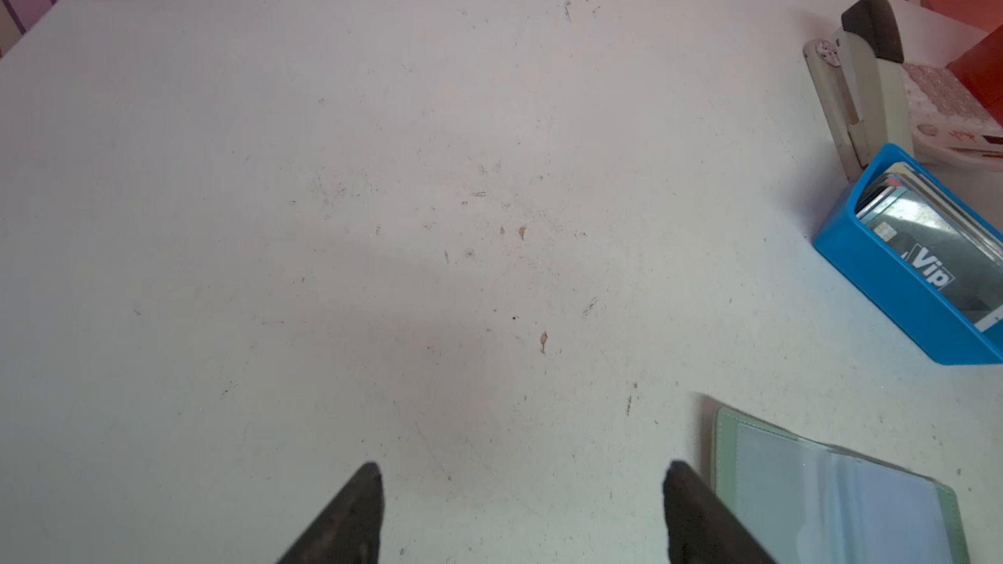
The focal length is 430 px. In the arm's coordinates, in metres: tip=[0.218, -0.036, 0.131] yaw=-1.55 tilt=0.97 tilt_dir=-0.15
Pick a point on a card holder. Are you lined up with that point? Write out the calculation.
Card holder: pixel (870, 531)
Where the gripper would land if it went straight down: (459, 490)
Gap right in the image ≈ 0.223 m
Gap up in the image ≈ -0.023 m
Image right, in the arm's axes = (cos(yaw), sin(yaw)) = (cos(-1.55), sin(-1.55)) = (0.021, -1.000)
Image up, in the arm's axes = (-sin(yaw), cos(yaw)) = (1.000, 0.021)
Move = gap right × image right + gap up × image up = 0.223 × (0.021, -1.000) + (-0.023) × (1.000, 0.021) = (-0.018, -0.223) m
New position = tip + move = (0.218, -0.036) + (-0.018, -0.223) = (0.200, -0.259) m
Distance to move = √((-0.018)² + (-0.223)²) = 0.224 m
Lined up (within 0.02 m)? 0.224 ≥ 0.02, so no
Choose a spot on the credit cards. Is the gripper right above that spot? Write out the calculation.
Credit cards: pixel (934, 266)
Where the gripper would land if it went straight down: (459, 490)
Gap right in the image ≈ 0.317 m
Gap up in the image ≈ 0.122 m
Image right, in the arm's axes = (cos(yaw), sin(yaw)) = (cos(-1.55), sin(-1.55)) = (0.021, -1.000)
Image up, in the arm's axes = (-sin(yaw), cos(yaw)) = (1.000, 0.021)
Move = gap right × image right + gap up × image up = 0.317 × (0.021, -1.000) + 0.122 × (1.000, 0.021) = (0.129, -0.314) m
New position = tip + move = (0.218, -0.036) + (0.129, -0.314) = (0.347, -0.350) m
Distance to move = √(0.129² + (-0.314)²) = 0.339 m
Lined up (within 0.02 m)? 0.339 ≥ 0.02, so no
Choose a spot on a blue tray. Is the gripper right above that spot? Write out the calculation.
Blue tray: pixel (889, 295)
Where the gripper would land if it went straight down: (459, 490)
Gap right in the image ≈ 0.281 m
Gap up in the image ≈ 0.104 m
Image right, in the arm's axes = (cos(yaw), sin(yaw)) = (cos(-1.55), sin(-1.55)) = (0.021, -1.000)
Image up, in the arm's axes = (-sin(yaw), cos(yaw)) = (1.000, 0.021)
Move = gap right × image right + gap up × image up = 0.281 × (0.021, -1.000) + 0.104 × (1.000, 0.021) = (0.110, -0.279) m
New position = tip + move = (0.218, -0.036) + (0.110, -0.279) = (0.328, -0.315) m
Distance to move = √(0.110² + (-0.279)²) = 0.300 m
Lined up (within 0.02 m)? 0.300 ≥ 0.02, so no
